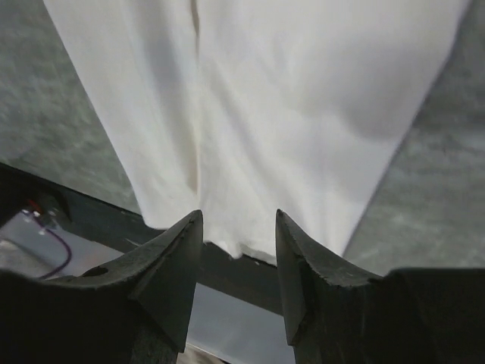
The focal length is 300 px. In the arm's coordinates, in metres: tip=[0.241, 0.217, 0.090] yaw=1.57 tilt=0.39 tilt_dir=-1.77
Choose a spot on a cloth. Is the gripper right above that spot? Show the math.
Cloth: pixel (241, 110)
Where the gripper would land: (286, 129)
Error right in the image ≈ -0.033 m
Error up in the image ≈ 0.007 m
Image right, in the arm's axes = (cos(yaw), sin(yaw)) = (cos(1.57), sin(1.57)) = (0.001, 1.000)
Image up, in the arm's axes = (-sin(yaw), cos(yaw)) = (-1.000, 0.001)
Move = error right * image right + error up * image up = -0.033 * (0.001, 1.000) + 0.007 * (-1.000, 0.001) = (-0.007, -0.033) m
Goal = tip + move = (0.241, 0.217) + (-0.007, -0.033) = (0.234, 0.184) m
Distance to move = sqrt((-0.007)^2 + (-0.033)^2) = 0.034 m
Lined up (within 0.02 m)? 0.034 >= 0.02, so no
